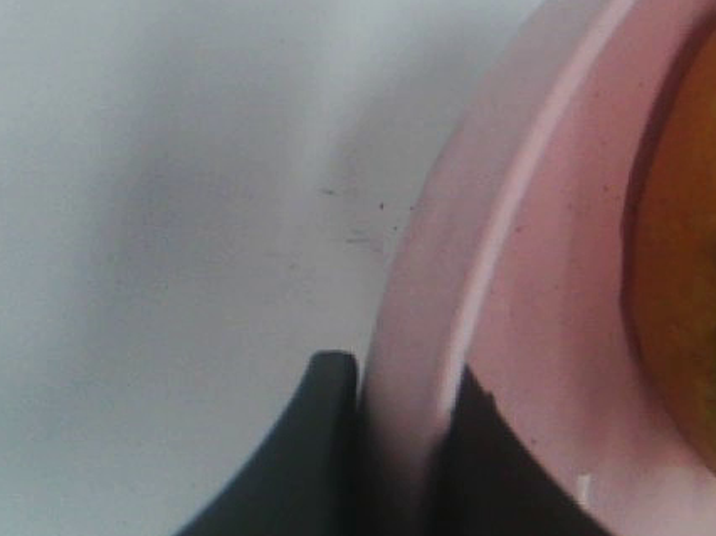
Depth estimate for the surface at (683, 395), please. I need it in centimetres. 14.6
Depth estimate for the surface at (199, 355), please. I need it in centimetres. 18.8
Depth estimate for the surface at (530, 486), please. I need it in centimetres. 8.5
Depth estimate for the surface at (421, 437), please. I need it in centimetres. 9.0
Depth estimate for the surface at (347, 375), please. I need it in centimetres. 10.9
